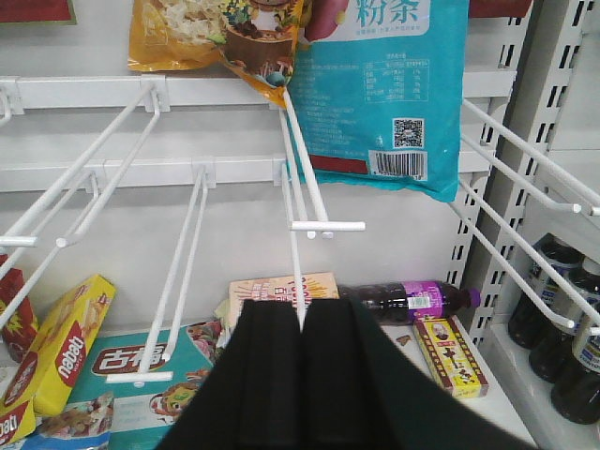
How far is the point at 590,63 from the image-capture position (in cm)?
55.0

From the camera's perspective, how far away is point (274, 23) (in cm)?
40.5

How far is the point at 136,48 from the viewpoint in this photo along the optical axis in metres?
0.469

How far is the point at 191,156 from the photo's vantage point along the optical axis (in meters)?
0.555

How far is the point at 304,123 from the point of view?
475mm

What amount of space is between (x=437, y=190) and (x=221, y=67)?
0.254m

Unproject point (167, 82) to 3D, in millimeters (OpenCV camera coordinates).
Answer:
(-138, -133, 482)

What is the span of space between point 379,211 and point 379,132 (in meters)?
0.220

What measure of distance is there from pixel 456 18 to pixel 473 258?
1.498ft

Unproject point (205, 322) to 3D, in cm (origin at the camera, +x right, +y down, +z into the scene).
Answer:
(-13.2, 15.9, 65.0)

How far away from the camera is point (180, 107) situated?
1.724 feet

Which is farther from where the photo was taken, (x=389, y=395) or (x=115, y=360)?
(x=115, y=360)

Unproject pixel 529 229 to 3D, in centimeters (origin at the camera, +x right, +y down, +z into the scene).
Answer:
(33.5, 2.8, 67.9)

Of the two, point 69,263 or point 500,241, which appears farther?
point 500,241

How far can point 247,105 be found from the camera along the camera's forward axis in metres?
0.531

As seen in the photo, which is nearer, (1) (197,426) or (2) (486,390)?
(1) (197,426)

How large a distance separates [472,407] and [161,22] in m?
0.559

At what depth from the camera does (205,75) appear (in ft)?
1.593

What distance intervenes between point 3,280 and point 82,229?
374 millimetres

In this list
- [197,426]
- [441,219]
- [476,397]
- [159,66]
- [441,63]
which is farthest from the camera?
[441,219]

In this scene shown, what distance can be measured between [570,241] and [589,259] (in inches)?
1.95

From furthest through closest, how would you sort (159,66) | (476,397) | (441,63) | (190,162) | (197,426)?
(476,397) → (190,162) → (159,66) → (441,63) → (197,426)

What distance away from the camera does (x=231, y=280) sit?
671mm
